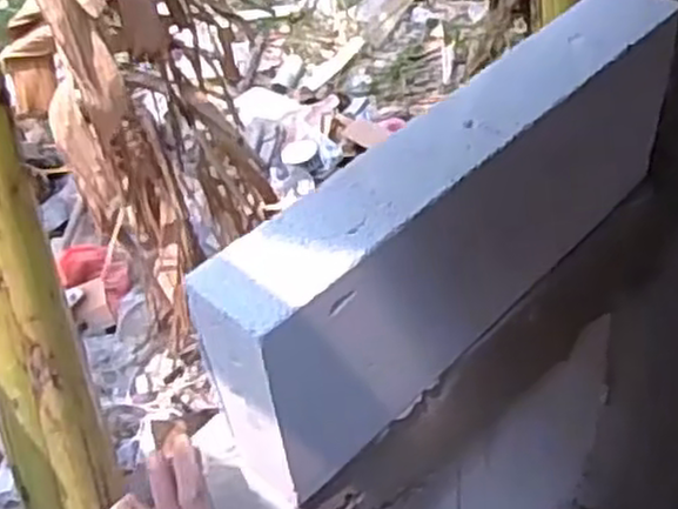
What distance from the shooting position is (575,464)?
1214 mm

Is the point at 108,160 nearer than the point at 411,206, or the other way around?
the point at 411,206

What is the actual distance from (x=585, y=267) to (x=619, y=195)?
8.2cm

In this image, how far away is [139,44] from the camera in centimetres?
156.4

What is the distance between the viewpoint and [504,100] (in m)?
0.649

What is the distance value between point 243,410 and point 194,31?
168.5 cm

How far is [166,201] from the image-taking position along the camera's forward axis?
86.19 inches

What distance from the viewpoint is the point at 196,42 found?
2.152 metres

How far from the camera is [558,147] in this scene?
66.7cm

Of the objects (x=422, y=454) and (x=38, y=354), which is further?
(x=38, y=354)

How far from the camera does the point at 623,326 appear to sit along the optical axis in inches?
40.09

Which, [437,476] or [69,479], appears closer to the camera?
[437,476]

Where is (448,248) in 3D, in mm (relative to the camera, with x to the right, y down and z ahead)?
(81, -4, 619)

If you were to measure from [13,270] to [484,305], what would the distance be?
1446 mm

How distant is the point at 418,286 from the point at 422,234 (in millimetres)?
49

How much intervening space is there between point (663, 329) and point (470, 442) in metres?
0.434

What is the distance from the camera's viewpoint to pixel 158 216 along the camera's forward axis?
86.12 inches

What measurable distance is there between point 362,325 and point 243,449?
15.7 cm

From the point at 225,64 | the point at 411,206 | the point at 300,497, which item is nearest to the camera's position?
the point at 411,206

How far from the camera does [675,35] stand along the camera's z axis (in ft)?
2.431

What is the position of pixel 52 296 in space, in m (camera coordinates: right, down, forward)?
(-0.658, 0.098, 1.994)

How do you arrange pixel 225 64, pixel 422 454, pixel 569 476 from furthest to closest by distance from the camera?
1. pixel 225 64
2. pixel 569 476
3. pixel 422 454

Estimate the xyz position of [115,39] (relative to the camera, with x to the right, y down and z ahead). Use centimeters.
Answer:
(-38.6, -37.3, 150.2)
